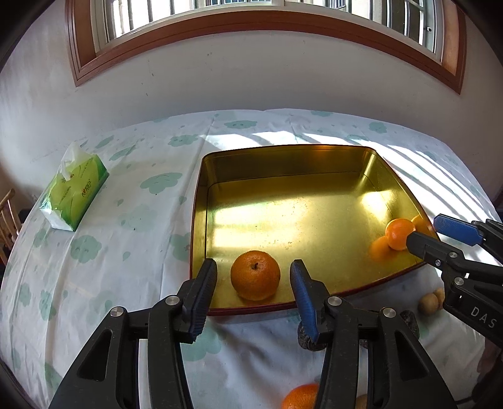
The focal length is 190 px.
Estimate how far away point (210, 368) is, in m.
0.12
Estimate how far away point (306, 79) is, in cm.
45.4
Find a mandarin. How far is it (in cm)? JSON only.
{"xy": [255, 276], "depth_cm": 13.8}
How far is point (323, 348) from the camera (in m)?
0.12
